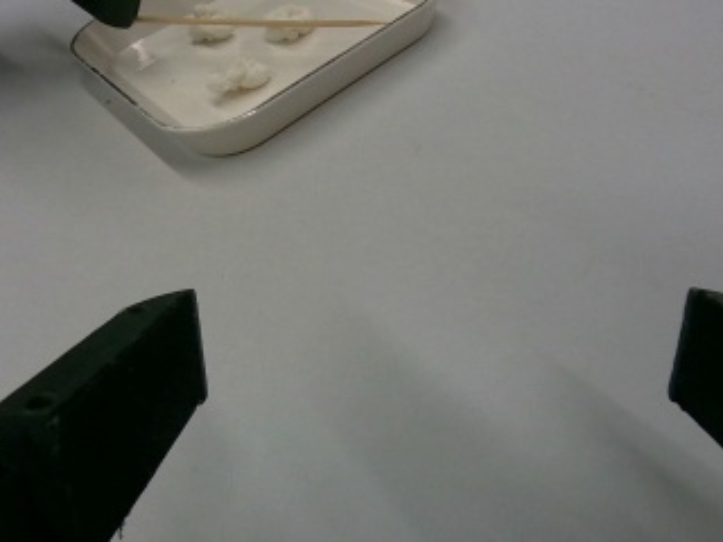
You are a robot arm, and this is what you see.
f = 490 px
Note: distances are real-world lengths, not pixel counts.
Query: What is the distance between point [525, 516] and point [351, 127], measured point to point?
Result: Roughly 6.0 inches.
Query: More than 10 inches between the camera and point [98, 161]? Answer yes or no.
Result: No.
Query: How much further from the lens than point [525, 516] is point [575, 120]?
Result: Roughly 2.9 inches.
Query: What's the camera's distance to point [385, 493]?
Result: Roughly 4.4 inches.
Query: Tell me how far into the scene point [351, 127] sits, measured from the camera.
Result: Roughly 7.8 inches.
